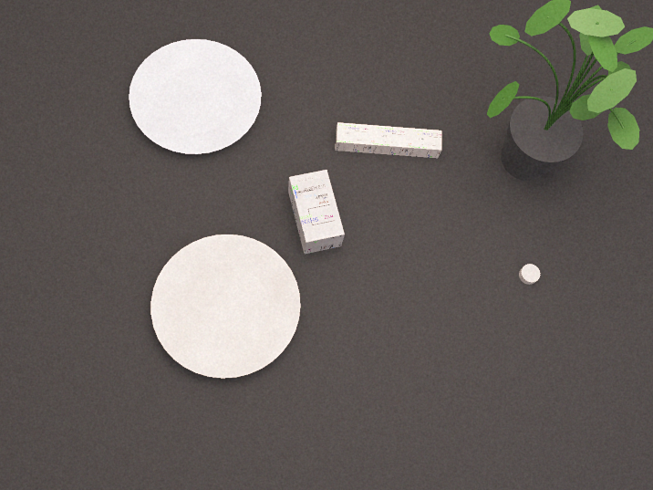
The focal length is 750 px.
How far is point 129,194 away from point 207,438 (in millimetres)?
471

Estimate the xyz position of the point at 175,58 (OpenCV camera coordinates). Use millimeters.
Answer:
(-299, -368, 1484)

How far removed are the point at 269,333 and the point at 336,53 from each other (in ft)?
1.969

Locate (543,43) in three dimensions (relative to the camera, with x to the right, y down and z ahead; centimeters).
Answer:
(45.3, -42.2, 157.9)

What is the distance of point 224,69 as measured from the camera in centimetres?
148.9

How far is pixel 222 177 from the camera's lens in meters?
1.419

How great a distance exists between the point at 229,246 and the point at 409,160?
0.393 m

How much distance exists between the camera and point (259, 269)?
1354mm

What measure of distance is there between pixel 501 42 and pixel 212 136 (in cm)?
56.9

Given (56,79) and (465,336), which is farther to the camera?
(56,79)

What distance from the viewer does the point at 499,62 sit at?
155.5 centimetres

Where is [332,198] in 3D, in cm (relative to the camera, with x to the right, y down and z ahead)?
(1.1, -8.4, 135.2)

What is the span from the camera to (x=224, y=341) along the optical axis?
51.51 inches

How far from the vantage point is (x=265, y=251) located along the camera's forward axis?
1.354 metres

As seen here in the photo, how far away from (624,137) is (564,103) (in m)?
0.174

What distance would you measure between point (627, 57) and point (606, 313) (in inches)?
22.27

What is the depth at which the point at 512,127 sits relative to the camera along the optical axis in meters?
1.364

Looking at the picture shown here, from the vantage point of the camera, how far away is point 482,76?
5.054 feet

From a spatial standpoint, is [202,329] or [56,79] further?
[56,79]

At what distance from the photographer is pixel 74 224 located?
1.363 m
